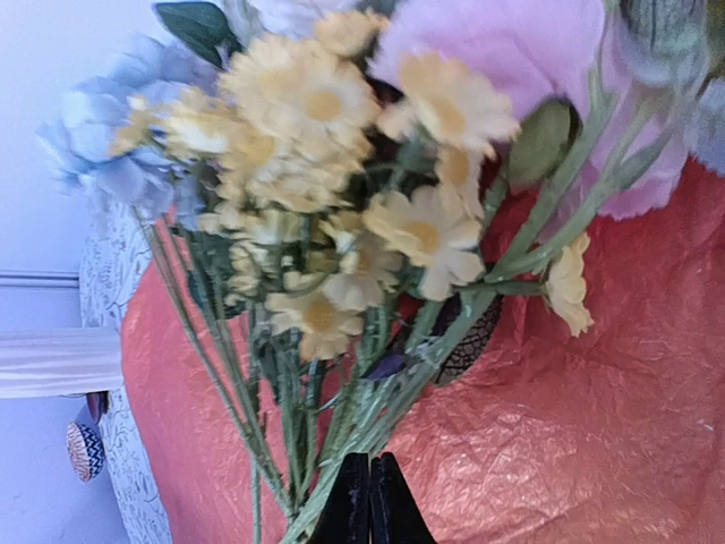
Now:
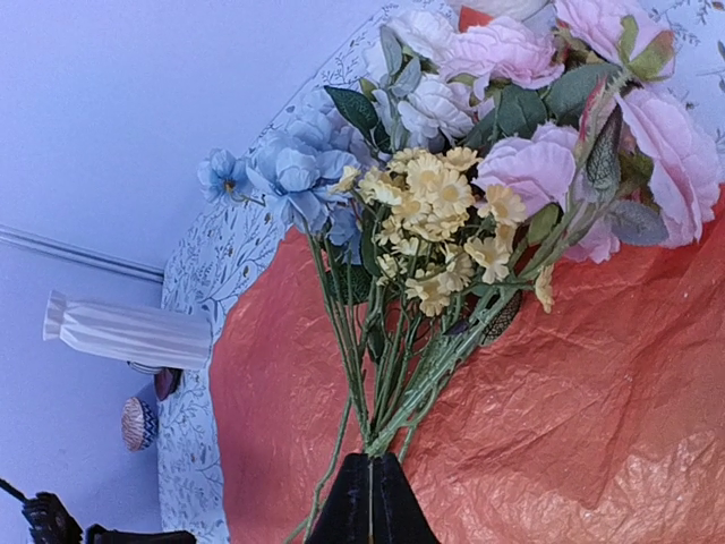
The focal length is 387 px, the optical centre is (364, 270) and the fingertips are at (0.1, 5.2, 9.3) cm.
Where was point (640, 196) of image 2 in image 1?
out of view
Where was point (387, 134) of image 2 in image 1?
[242, 45]
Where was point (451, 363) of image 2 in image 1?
[384, 423]
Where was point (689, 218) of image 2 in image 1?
out of view
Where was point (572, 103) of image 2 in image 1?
out of view
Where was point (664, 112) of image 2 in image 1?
out of view
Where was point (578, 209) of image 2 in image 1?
[613, 107]
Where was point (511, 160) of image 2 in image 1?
[456, 4]
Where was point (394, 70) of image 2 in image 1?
out of view
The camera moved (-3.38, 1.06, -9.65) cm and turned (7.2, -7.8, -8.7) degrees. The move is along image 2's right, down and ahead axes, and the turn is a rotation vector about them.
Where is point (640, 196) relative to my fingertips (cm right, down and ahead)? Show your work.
Match in image 1: out of view, so can't triangulate
Depth: about 12.6 cm
Right of the camera: about 11.1 cm
Down from the camera: about -3.0 cm
Offset = (right, down, depth) - fingertips = (11.1, -3.0, 12.6) - (0.1, 5.2, 9.3) = (11.0, -8.2, 3.3) cm
Would closing now pinch that exact spot? no
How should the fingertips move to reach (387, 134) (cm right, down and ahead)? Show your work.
Match in image 1: (242, 45)
Lens distortion: too large to triangulate
Depth: about 25.3 cm
Right of the camera: about 1.6 cm
Down from the camera: about -9.3 cm
Offset = (right, down, depth) - fingertips = (1.6, -9.3, 25.3) - (0.1, 5.2, 9.3) = (1.5, -14.5, 16.0) cm
Would closing now pinch that exact spot? no
